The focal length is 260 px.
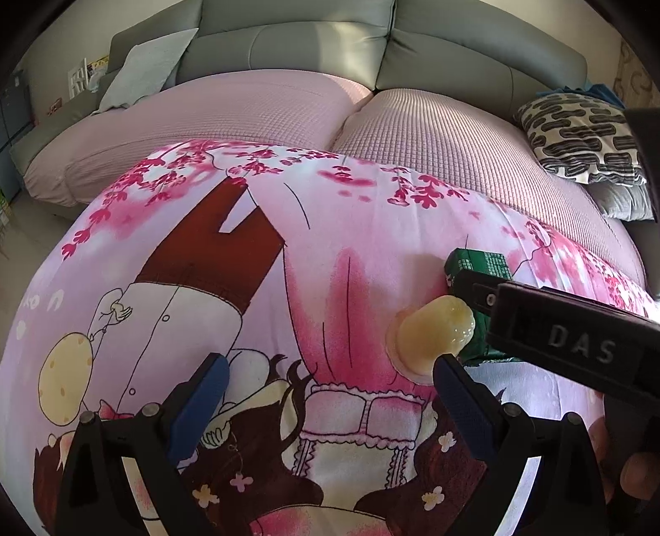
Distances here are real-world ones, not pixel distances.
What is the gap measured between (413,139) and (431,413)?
32.2 centimetres

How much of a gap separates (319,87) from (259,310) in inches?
22.37

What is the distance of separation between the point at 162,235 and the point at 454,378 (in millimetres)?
189

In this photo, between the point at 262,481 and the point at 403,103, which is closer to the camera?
the point at 262,481

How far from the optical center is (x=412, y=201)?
204mm

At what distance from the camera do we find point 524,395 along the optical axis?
0.110 meters

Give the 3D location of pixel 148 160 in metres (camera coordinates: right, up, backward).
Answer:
(-0.201, 0.124, -0.217)

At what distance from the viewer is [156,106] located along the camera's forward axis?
435 millimetres

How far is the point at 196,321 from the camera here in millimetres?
117

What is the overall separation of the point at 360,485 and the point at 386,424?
33 millimetres

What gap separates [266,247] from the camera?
15.2 cm

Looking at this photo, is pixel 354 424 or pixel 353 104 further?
pixel 353 104

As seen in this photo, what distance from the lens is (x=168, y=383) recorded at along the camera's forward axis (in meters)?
0.096

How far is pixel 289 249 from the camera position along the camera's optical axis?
15.3 cm

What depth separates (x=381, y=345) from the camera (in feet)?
0.414

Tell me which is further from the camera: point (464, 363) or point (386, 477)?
point (464, 363)

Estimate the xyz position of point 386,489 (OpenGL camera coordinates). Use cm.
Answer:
(2.6, -10.1, -8.3)

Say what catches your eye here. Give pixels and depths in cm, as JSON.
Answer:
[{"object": "yellow jelly cup", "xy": [433, 332], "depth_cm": 11.1}]
